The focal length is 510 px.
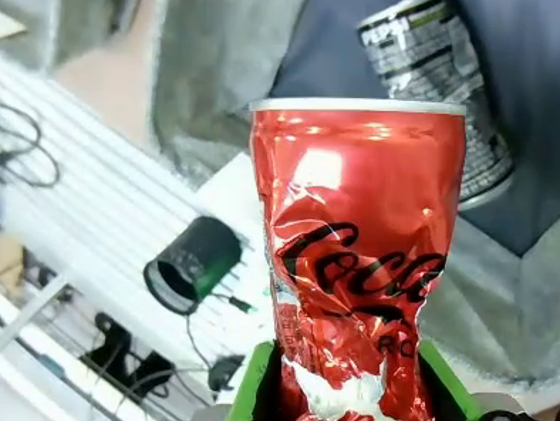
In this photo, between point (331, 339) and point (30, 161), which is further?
point (30, 161)

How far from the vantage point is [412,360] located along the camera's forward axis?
0.118 meters

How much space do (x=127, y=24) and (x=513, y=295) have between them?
0.346 metres

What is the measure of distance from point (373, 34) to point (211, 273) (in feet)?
1.360

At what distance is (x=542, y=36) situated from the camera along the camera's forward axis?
247mm

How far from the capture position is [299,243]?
4.41 inches

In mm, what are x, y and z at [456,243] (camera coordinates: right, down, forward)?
(118, 22, 333)

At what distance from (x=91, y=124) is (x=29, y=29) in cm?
30.0

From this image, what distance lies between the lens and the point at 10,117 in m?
0.726

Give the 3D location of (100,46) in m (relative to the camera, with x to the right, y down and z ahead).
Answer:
(-0.138, -0.125, 0.366)

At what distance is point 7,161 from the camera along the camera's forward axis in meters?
0.784

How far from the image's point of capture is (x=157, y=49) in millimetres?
262

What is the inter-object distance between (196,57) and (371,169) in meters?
0.235

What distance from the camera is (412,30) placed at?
237 millimetres

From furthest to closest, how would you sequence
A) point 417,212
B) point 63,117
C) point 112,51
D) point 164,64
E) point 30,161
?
point 30,161
point 63,117
point 112,51
point 164,64
point 417,212

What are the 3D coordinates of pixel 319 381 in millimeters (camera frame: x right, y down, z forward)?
(9, 41, 120)

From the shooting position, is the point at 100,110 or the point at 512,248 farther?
the point at 100,110

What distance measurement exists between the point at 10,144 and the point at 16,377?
507mm

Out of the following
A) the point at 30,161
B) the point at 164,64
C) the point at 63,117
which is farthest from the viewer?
the point at 30,161

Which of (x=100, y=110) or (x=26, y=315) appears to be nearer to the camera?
(x=100, y=110)

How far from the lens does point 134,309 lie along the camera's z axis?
0.837m

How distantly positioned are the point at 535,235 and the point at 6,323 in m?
0.897

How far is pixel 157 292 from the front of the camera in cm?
62.0
